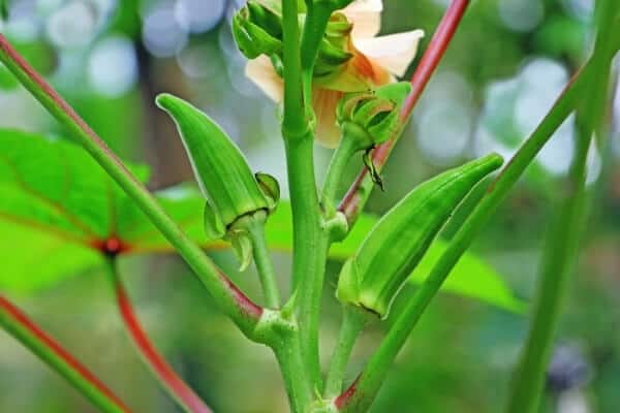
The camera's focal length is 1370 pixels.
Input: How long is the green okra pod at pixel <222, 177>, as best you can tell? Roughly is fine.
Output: 7 centimeters
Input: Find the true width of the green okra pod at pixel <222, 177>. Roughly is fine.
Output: 2 centimeters
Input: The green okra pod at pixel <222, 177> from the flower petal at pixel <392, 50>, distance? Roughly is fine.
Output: 9 centimeters
